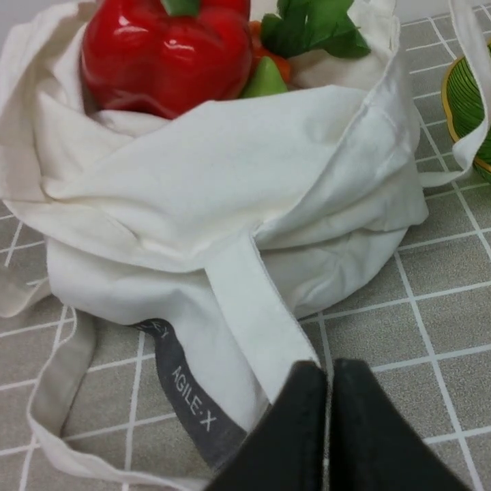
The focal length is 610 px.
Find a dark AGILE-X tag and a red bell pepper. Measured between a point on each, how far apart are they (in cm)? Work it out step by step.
Dark AGILE-X tag: at (217, 435), depth ~ 24.6 cm
Red bell pepper: at (166, 62), depth ~ 26.5 cm
Difference in the image plane ~ 15.7 cm
Depth difference = 26.5 - 24.6 = 1.9 cm
Distance = sqrt(difference in the image plane**2 + depth difference**2) = sqrt(15.7**2 + 1.9**2) = 15.8 cm
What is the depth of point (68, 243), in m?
0.261
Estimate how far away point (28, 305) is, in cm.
34.1
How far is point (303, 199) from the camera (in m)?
0.244
